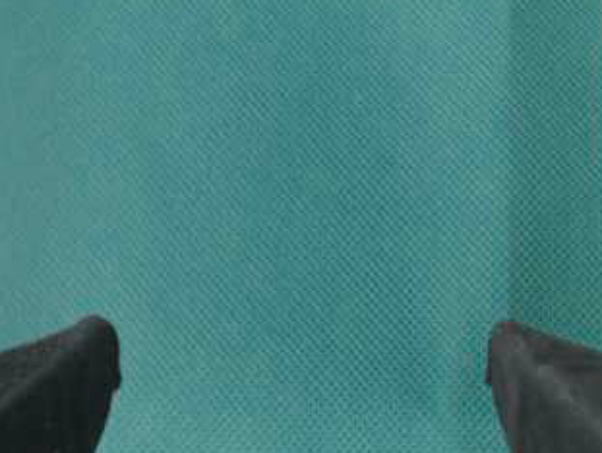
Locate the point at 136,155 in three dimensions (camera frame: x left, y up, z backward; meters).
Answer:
(0.034, 0.015, -0.263)

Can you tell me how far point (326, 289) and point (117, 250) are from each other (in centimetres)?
4.3

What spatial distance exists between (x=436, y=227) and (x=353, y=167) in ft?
0.070

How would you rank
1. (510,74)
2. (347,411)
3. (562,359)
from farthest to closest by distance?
(510,74) → (347,411) → (562,359)

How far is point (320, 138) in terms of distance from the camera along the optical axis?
26.4cm

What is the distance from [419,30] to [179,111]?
5.4 centimetres

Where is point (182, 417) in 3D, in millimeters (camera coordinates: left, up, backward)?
(23, -37, -245)

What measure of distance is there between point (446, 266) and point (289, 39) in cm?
6.0

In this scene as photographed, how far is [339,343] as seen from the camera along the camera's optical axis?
25.0 centimetres

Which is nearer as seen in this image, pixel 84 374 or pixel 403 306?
pixel 84 374

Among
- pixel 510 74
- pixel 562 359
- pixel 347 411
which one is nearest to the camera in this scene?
pixel 562 359

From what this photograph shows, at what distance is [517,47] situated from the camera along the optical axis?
0.885 feet

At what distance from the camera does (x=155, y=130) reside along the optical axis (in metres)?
0.265

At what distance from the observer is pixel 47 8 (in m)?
0.274

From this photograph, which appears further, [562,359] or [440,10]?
[440,10]

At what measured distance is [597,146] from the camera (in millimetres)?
262

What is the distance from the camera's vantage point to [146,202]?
0.260 m

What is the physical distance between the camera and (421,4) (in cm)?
27.3

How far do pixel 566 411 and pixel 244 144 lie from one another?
15.2 cm

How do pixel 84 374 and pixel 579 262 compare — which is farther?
pixel 579 262

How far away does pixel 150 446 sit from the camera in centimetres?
24.3

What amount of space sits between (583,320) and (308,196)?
61 millimetres

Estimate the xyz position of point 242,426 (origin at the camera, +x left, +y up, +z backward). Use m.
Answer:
(0.011, -0.039, -0.245)
